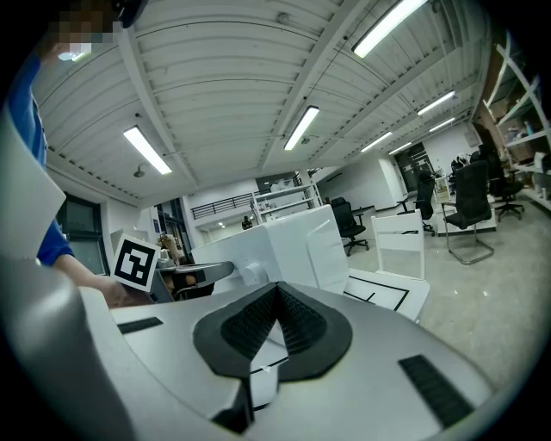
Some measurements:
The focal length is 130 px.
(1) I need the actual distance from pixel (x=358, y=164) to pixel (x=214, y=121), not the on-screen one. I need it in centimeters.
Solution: Looks like 539.4 cm.
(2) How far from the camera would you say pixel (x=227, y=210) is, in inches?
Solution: About 212.7 in from the camera.
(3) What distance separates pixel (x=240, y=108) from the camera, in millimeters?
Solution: Approximately 1662 mm.
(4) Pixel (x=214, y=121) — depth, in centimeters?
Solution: Estimated at 171.0 cm.
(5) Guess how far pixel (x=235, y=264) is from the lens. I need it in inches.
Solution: 9.0 in or so.
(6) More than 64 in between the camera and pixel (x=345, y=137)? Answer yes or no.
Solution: Yes.
